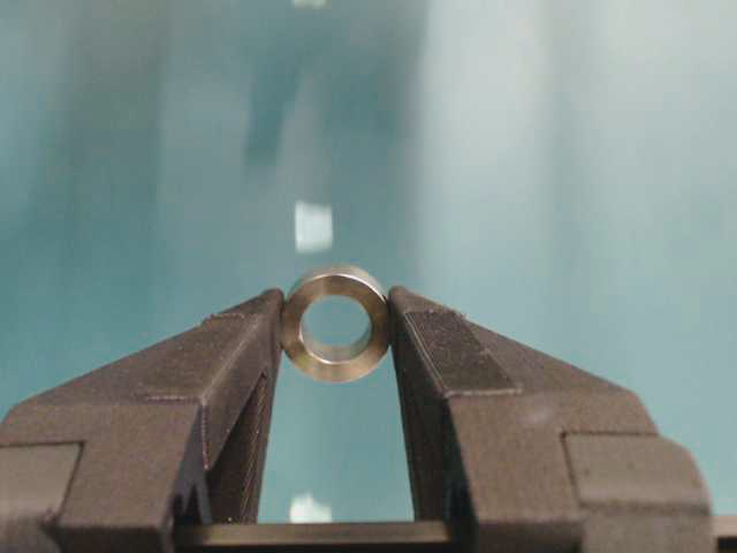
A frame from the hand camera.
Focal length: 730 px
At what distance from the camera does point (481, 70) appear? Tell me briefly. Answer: From the viewpoint of this photo, point (481, 70) is 240 mm away.
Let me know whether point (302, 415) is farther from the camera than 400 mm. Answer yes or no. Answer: no
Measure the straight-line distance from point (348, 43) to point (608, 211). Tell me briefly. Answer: The Euclidean distance from point (348, 43) to point (608, 211) measures 100 mm.
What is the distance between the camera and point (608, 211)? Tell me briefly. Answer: In this image, the depth of point (608, 211) is roughly 231 mm.
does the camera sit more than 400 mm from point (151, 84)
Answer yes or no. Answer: no
